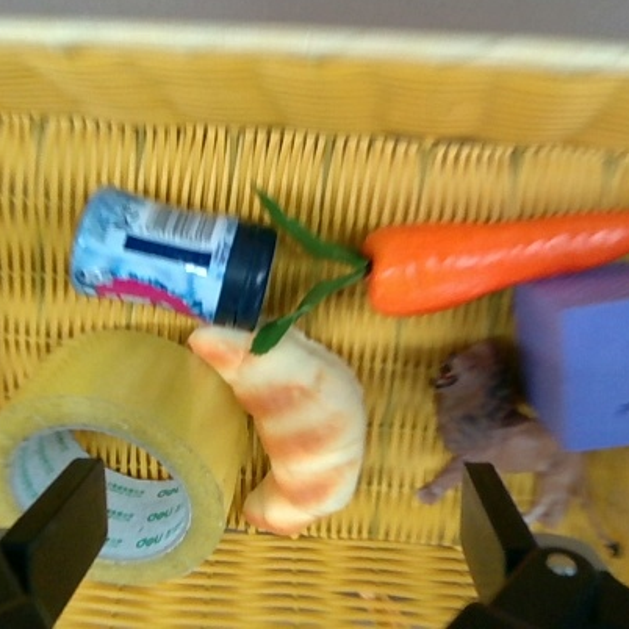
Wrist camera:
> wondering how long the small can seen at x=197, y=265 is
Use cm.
The length of the small can seen at x=197, y=265 is about 7.9cm.
